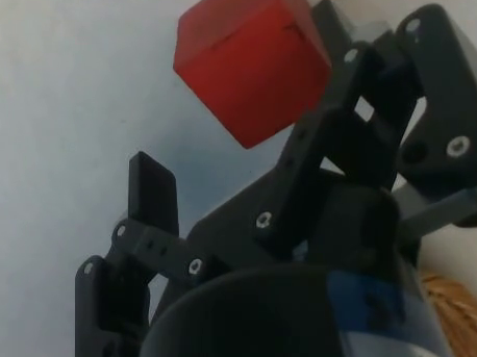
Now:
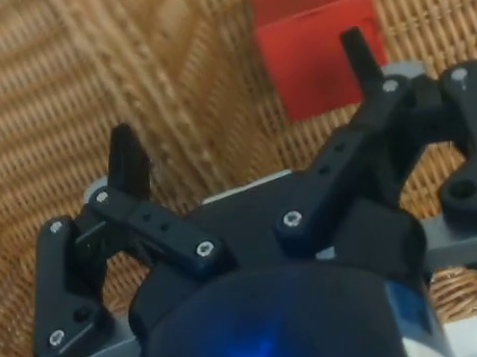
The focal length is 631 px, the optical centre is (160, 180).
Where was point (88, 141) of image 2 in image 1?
out of view
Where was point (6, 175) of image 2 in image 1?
out of view
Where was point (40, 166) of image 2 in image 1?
out of view
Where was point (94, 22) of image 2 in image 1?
out of view
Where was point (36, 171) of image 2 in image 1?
out of view
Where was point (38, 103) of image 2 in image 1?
out of view
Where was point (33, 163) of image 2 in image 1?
out of view
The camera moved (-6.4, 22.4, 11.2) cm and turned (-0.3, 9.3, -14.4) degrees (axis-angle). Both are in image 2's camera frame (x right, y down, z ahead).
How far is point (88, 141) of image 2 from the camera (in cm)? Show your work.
Match in image 1: out of view, so can't triangulate
Estimated depth ≈ 38.3 cm
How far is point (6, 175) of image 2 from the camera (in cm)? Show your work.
Match in image 1: out of view, so can't triangulate
Estimated depth ≈ 40.4 cm
